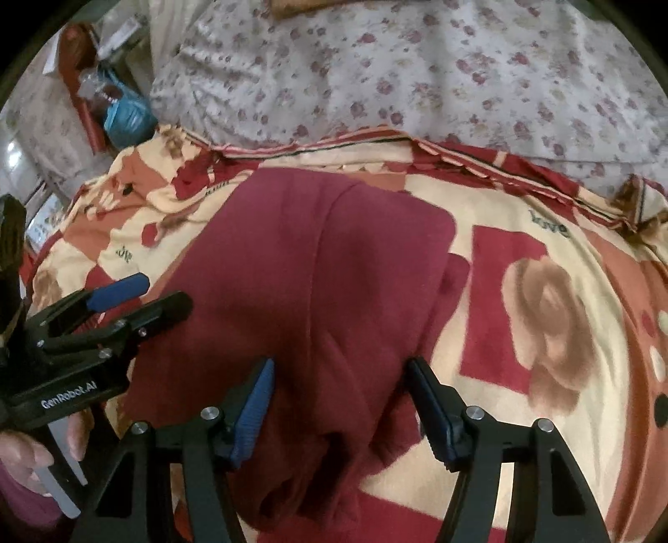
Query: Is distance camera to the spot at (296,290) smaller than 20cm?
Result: Yes
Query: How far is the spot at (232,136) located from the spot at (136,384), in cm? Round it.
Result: Around 53cm
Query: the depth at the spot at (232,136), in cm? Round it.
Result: Around 45cm
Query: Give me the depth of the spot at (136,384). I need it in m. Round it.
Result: Around 0.13m
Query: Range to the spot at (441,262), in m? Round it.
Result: Around 0.13m
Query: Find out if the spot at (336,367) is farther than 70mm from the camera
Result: Yes
